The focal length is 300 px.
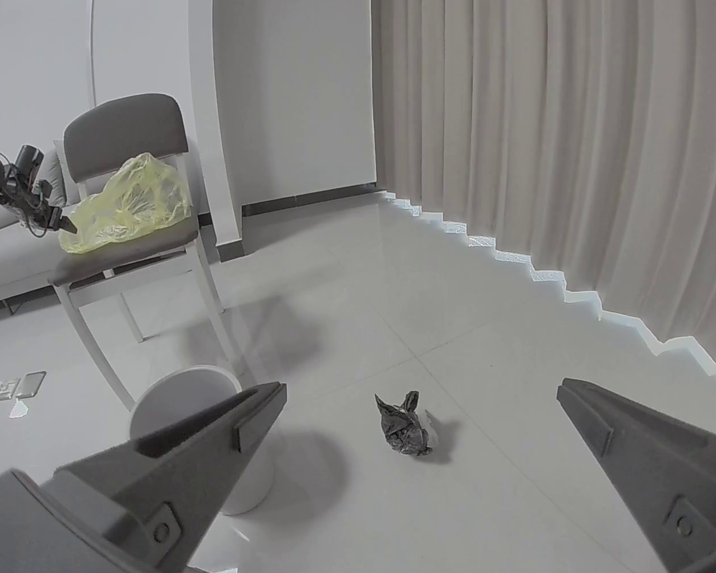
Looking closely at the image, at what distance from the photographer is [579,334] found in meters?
0.791

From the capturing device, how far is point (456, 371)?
0.781 meters

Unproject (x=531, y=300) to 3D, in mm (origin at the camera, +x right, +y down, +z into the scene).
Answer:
(637, 68, 984)

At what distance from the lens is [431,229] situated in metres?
1.673

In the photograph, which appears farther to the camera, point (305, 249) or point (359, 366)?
point (305, 249)

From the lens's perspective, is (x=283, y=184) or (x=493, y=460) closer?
(x=493, y=460)

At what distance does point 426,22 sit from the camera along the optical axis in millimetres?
1214

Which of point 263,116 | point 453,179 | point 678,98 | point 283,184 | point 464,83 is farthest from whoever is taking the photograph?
point 283,184

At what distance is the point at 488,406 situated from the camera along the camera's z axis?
669mm

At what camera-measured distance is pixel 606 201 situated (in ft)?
2.427

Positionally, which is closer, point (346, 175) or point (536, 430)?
point (536, 430)

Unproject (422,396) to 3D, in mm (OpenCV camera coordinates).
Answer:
(154, 283, 734)

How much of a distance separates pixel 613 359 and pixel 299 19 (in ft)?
8.516

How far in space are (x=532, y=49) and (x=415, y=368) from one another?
1.234 m

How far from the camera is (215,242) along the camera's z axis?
5.894 ft

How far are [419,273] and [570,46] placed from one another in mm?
1070

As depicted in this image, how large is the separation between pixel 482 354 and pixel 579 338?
0.333 m

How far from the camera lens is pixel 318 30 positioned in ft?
5.513

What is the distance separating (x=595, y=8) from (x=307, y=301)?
148.9 centimetres

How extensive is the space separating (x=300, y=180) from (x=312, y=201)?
0.604 feet

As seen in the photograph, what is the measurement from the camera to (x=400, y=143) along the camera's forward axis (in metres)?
1.868

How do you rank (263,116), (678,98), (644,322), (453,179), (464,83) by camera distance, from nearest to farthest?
(678,98), (644,322), (464,83), (453,179), (263,116)

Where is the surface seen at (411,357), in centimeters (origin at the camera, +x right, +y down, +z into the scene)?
(15.1, 20.8, 85.7)
